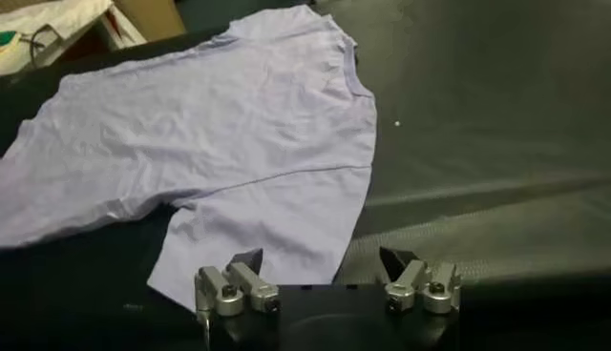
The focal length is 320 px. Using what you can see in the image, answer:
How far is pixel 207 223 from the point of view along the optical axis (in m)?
0.287

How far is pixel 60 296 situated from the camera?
11.02 inches

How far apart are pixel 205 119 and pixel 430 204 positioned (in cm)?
29.1

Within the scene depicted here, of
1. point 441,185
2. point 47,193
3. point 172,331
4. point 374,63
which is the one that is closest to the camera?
point 172,331

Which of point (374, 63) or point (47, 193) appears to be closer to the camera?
point (47, 193)

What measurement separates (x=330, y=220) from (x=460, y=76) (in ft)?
0.882

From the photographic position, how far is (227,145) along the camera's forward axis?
364 millimetres

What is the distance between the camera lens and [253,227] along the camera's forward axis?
0.901ft

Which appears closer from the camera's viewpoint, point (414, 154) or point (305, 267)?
point (305, 267)

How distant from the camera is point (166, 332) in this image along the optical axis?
0.777 feet

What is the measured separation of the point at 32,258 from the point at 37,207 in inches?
2.78

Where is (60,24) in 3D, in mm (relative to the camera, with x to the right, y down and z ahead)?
(-796, -505, 1003)

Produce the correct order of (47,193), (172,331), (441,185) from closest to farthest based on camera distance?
(172,331)
(441,185)
(47,193)

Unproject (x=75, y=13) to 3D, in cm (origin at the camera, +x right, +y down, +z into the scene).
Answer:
(-80.6, -58.1, 108.1)

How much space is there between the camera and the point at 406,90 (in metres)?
0.396

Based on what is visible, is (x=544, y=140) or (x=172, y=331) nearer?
(x=172, y=331)

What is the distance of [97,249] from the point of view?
0.311m

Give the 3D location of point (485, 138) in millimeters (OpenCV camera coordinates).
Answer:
(181, -43, 319)

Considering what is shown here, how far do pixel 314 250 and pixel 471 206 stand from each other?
140 mm

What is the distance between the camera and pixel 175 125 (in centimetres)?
41.1

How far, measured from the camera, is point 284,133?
359 mm

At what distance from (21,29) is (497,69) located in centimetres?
135.3

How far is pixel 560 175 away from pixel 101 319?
40.6 cm
